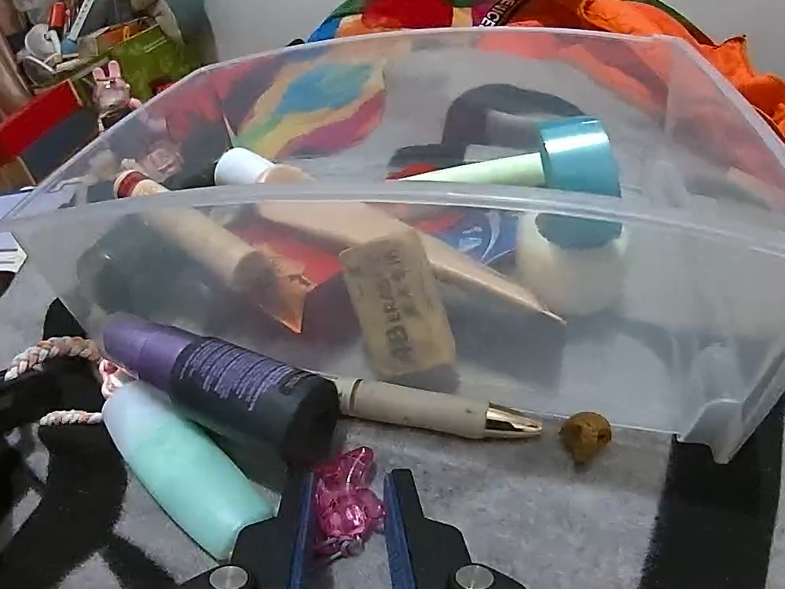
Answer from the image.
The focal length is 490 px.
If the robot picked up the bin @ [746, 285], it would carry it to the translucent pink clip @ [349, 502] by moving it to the left in the frame.
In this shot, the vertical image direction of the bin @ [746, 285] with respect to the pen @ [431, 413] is up.
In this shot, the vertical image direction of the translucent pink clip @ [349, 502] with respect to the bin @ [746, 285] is down.
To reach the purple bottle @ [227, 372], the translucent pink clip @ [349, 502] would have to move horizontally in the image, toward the left.
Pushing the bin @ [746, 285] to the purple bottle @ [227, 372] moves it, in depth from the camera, farther
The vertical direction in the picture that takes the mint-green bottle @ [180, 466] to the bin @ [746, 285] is up.
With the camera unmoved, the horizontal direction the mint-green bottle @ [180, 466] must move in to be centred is right.
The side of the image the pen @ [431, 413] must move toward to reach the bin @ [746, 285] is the right.
